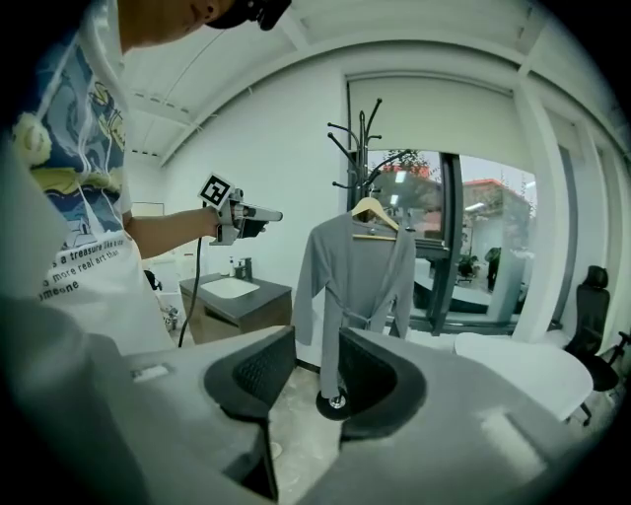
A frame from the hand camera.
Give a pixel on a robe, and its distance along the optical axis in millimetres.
<355, 276>, 584 mm
